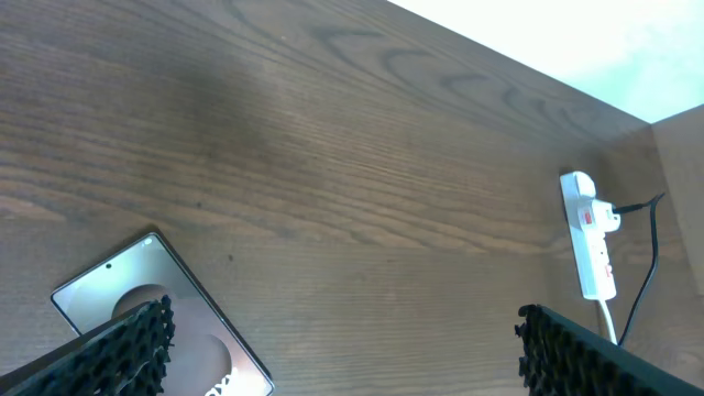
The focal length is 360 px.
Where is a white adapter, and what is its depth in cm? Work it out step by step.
Pixel: (592, 220)
Edges: (584, 173), (609, 298)
Size in the image = √((609 - 584)² + (298 - 173)²) = 127 px
True size ≈ 20.1 cm
Distance from the camera = focal length · true size / size in the image = 360 · 20.1 / 127 = 57.0 cm
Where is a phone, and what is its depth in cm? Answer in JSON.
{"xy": [213, 367], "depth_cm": 28.0}
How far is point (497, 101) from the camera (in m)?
0.578
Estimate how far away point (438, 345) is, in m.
0.397
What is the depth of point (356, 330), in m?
0.355
